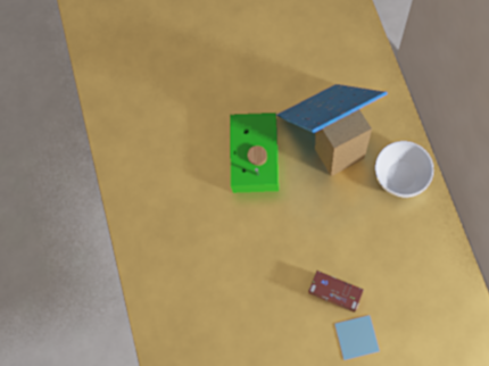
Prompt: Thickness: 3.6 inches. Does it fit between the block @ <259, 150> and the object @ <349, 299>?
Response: yes

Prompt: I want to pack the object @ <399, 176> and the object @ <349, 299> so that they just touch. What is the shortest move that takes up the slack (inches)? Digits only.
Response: 6.7

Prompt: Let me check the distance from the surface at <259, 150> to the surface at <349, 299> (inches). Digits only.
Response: 11.4

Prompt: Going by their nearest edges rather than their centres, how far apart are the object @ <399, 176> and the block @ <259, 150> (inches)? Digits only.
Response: 6.6

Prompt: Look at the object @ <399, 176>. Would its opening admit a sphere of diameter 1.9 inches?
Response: yes

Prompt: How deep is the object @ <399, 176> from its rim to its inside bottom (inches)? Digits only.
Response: 1.4

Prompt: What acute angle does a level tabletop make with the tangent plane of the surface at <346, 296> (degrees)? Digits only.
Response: 0

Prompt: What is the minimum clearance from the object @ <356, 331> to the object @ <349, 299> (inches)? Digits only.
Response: 0.4

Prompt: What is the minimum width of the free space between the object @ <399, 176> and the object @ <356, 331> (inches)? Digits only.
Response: 8.1

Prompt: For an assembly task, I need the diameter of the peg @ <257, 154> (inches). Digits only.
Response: 1.3

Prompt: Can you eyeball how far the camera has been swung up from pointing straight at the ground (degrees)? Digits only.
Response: 18

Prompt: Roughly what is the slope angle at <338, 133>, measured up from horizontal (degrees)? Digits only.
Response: 0

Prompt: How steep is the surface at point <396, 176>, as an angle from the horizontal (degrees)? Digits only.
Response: 0

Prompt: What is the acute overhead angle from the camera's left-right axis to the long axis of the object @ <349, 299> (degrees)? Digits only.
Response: 24

